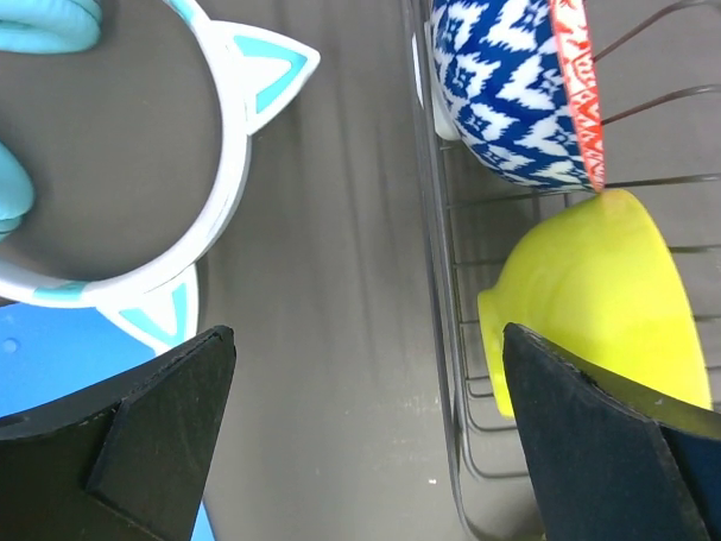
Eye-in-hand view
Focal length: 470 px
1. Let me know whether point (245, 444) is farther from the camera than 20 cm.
Yes
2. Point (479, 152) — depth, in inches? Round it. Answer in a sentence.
In camera coordinates, point (479, 152) has a depth of 6 in.
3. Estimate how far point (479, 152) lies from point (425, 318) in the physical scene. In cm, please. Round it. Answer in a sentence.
The distance separating point (425, 318) and point (479, 152) is roughly 12 cm.
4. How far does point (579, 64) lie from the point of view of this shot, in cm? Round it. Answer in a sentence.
The z-distance from the camera to point (579, 64) is 12 cm.
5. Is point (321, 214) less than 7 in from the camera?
No
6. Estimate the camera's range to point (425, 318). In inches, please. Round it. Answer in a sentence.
The depth of point (425, 318) is 10 in.
